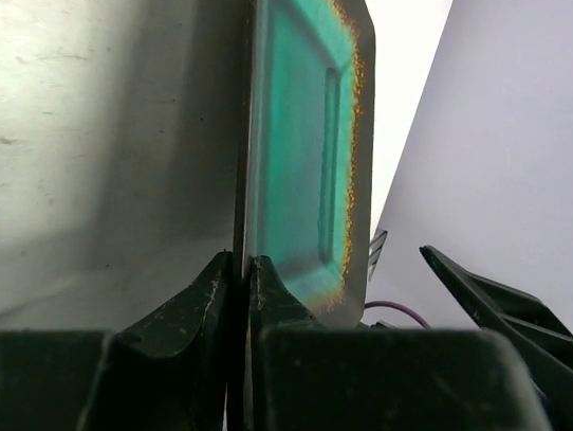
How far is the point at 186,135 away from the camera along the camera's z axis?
0.175 metres

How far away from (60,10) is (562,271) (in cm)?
65.9

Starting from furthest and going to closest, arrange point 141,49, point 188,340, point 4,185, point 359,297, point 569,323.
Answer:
point 569,323, point 359,297, point 141,49, point 4,185, point 188,340

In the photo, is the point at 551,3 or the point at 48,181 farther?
the point at 551,3

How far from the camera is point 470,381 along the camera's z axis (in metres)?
0.033

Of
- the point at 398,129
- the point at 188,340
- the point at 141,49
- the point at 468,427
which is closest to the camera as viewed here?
the point at 468,427

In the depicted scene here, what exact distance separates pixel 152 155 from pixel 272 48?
66 millimetres

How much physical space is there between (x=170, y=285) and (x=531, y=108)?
1.818 feet

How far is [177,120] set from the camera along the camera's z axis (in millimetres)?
166

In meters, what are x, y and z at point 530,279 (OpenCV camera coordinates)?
(0.343, 0.089, 0.604)

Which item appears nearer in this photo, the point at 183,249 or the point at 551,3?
the point at 183,249

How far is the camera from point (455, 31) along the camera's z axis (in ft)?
1.919

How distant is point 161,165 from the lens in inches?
6.61

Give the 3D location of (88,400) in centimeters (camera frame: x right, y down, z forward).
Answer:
(-1.6, 1.5, 3.2)

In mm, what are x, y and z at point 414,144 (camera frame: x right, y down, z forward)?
(192, -106, 636)

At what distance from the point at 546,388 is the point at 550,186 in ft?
1.619

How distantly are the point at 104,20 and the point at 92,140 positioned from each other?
3.7cm

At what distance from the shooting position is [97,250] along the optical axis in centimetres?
15.3

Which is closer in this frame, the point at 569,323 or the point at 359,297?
the point at 359,297

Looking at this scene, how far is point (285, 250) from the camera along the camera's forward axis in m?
0.203

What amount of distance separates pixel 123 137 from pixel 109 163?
0.035 ft

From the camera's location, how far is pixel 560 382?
162 mm

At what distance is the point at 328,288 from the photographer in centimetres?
25.5
